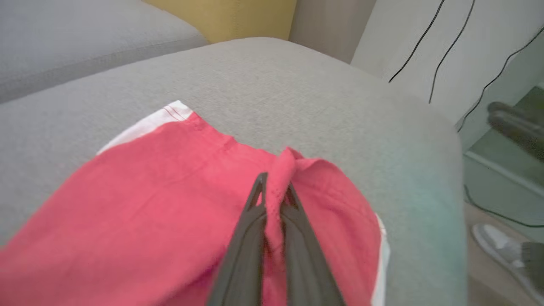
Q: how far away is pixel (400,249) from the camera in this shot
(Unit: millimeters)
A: 169 mm
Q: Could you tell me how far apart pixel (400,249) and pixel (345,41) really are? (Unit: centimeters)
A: 74.6 cm
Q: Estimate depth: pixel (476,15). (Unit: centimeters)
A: 55.4 cm
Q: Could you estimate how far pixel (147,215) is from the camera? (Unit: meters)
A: 0.129 m
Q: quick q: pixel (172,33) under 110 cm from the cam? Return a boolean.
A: true
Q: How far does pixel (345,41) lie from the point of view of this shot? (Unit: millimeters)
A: 710 mm
